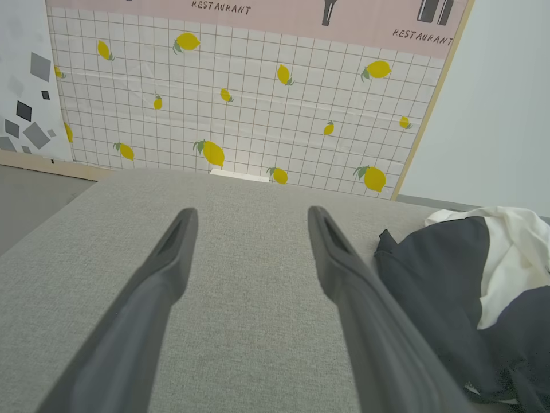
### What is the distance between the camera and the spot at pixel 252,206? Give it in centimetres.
41.4

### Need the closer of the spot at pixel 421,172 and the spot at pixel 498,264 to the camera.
spot at pixel 498,264

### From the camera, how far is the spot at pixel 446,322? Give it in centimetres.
24.7

